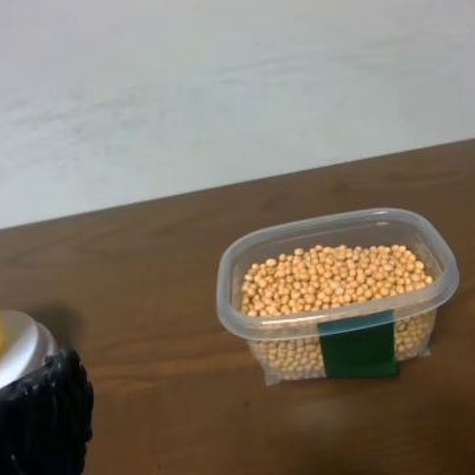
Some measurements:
(1) How far should the end effector advance along its axis to be level with the white scale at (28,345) in meters? Answer in JSON.
Solution: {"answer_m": 0.191}
(2) Could you work out how far sideways the hand has to go to line up with the white scale in meters? Answer in JSON. Count left as positive.
Solution: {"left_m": 0.204}
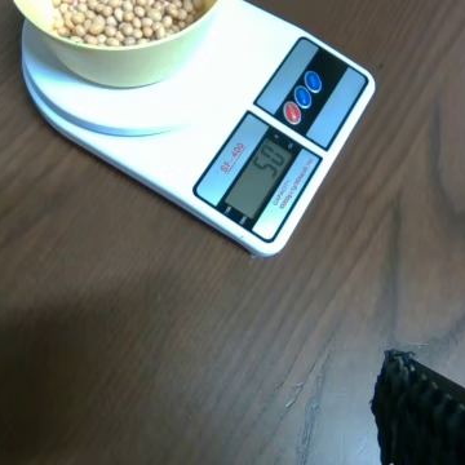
(3) How far should the end effector advance along its axis to be level with the display at (265,169) in meters? Answer in JSON.
Solution: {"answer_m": 0.172}
(4) Could you work out how far sideways the hand has to go to line up with the bowl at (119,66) in meters? Answer in JSON. Positive means left.
Solution: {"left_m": 0.032}
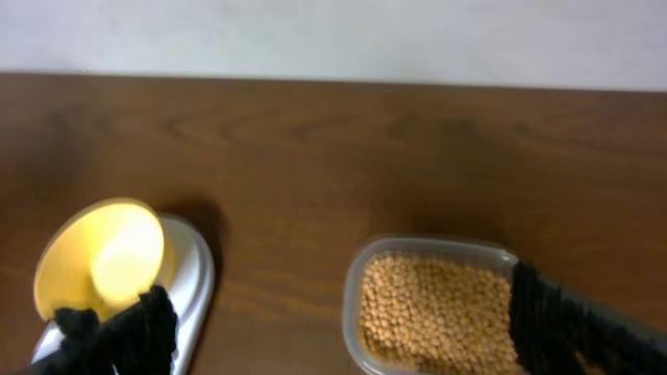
(5) How far should the end effector advance along its axis to be level with the white scale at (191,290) in meters? Answer in JSON.
Solution: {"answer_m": 0.188}
(6) Could you work out how far sideways the hand has to go to line up with the white scale in meters? Answer in JSON. Use signs: + is left.
Solution: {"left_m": 0.139}
